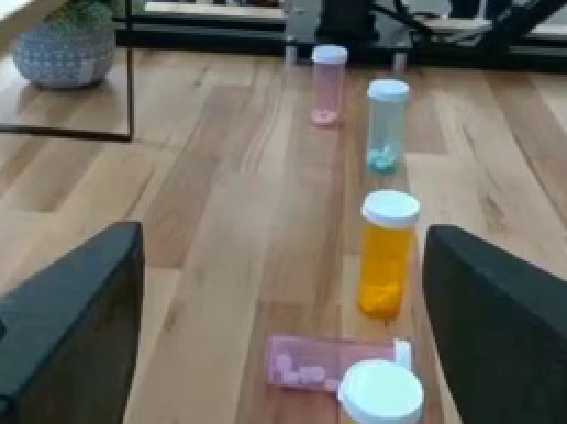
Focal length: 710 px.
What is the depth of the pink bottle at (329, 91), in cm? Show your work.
Physical size ≈ 6.6 cm
Edge pixels: (329, 47), (329, 126)
Size in pixels = 126 - 47 = 79 px
Distance = focal length * physical size / size in pixels = 710 * 6.6 / 79 = 59.3 cm
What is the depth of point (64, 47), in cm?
62.2
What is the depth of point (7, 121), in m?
0.574
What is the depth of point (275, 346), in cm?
33.2
